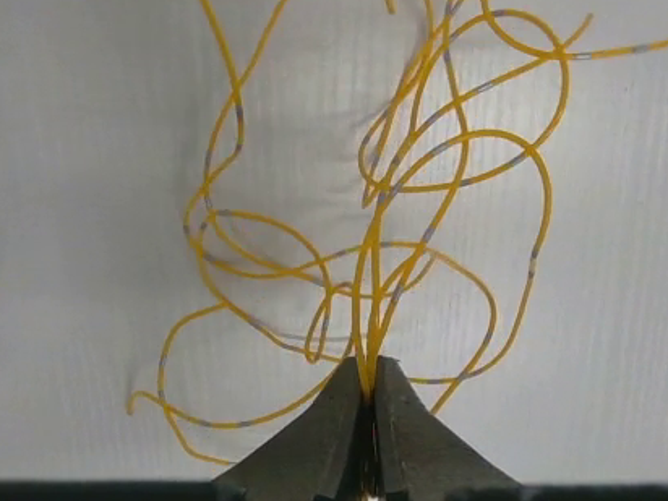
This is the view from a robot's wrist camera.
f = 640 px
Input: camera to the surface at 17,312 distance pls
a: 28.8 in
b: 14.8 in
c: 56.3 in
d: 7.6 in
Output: d: 7.6 in
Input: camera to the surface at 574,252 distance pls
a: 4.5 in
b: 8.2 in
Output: b: 8.2 in
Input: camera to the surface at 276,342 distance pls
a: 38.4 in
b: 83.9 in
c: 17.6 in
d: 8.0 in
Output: d: 8.0 in
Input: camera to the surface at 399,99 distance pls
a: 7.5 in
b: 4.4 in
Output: a: 7.5 in
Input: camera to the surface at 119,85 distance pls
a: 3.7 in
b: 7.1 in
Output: b: 7.1 in
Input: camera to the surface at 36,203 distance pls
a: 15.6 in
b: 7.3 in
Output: b: 7.3 in
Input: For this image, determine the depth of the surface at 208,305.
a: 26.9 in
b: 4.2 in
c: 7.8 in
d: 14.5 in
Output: c: 7.8 in
